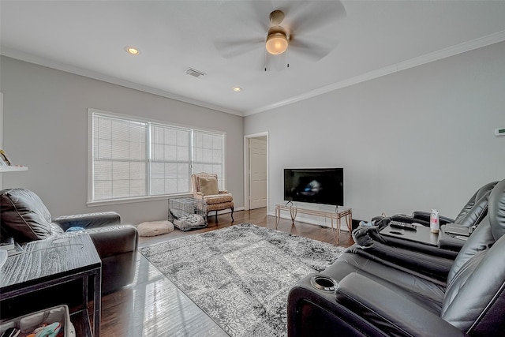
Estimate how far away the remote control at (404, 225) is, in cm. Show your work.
Opposite edges: (389, 223), (416, 228)
True size parallel to the image plane ≈ 26.7 cm
Size in the image = √((416 − 389)² + (228 − 223)²) = 27 px
Focal length ≈ 200 px
Distance = focal length × true size ÷ size in the image = 200 × 26.7 ÷ 27 = 197.8 cm
